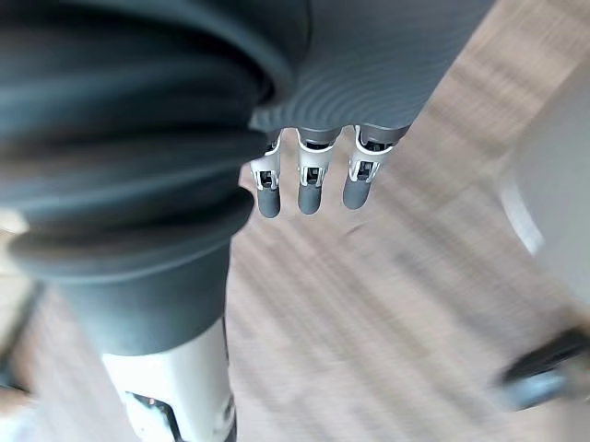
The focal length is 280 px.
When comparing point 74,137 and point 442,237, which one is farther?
point 442,237

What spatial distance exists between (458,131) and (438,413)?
538 millimetres

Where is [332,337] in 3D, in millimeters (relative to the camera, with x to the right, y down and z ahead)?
(97, 240, 638)

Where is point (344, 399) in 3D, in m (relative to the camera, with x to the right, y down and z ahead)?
(0.122, 0.377, 0.631)

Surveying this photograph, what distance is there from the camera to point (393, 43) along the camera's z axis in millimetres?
66

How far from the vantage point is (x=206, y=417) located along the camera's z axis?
0.084m

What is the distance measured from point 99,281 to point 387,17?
8.2 centimetres

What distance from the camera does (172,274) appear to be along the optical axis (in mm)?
60

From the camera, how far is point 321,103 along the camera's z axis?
7.9 centimetres

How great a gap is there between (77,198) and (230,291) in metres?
0.750

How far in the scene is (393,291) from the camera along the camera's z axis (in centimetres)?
57.3

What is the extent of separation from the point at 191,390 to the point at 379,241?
1.821 feet

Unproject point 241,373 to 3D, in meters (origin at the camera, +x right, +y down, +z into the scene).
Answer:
(-0.134, 0.386, 0.763)

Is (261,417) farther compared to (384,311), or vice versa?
(261,417)

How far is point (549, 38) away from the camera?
44.5 cm

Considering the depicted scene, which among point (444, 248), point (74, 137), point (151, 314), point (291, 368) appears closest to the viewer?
point (74, 137)

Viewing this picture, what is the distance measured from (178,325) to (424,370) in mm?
621

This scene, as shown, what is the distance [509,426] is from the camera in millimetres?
488

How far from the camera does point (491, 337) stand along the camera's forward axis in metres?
0.499

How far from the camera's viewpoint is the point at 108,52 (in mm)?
30

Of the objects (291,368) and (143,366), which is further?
(291,368)

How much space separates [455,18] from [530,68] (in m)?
0.580

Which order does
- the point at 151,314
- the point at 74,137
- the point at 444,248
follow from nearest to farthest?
the point at 74,137 → the point at 151,314 → the point at 444,248
